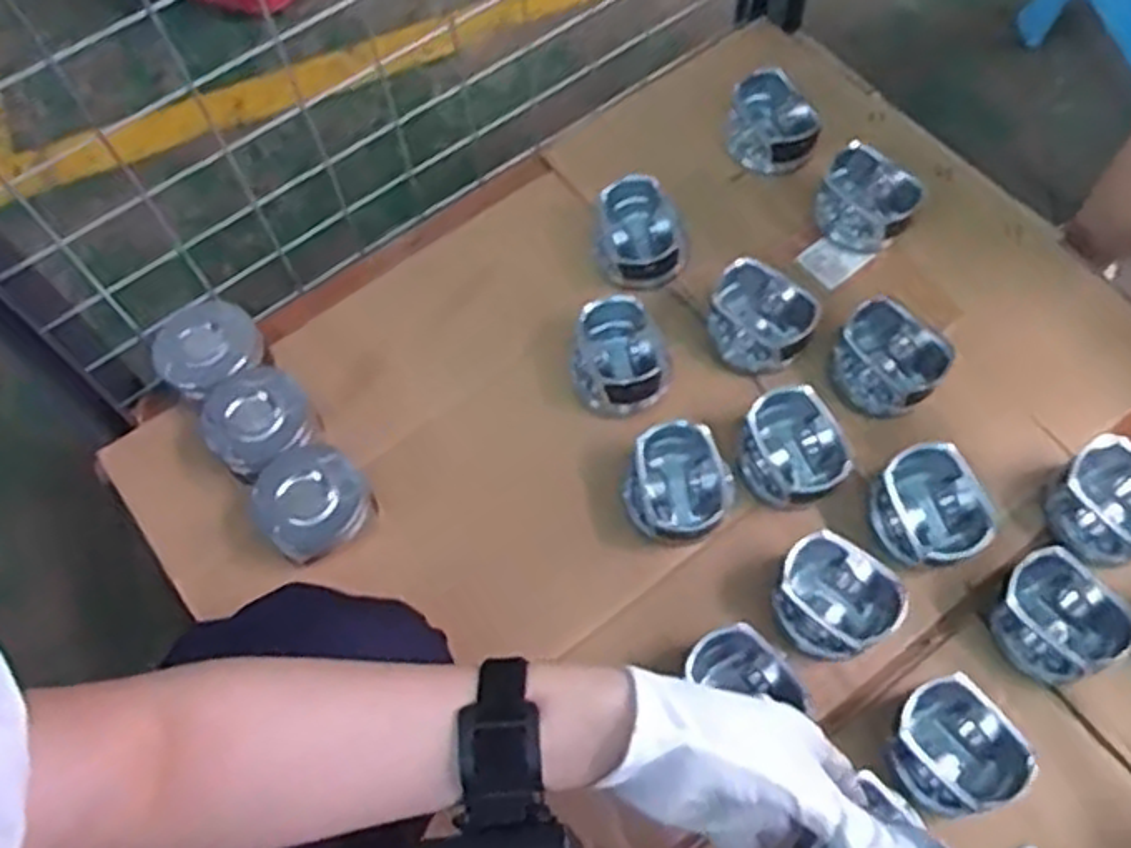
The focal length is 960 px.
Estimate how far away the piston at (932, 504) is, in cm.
65.0
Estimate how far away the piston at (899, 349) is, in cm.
70.5
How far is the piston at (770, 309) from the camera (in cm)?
72.4
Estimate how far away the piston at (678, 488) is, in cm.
67.2
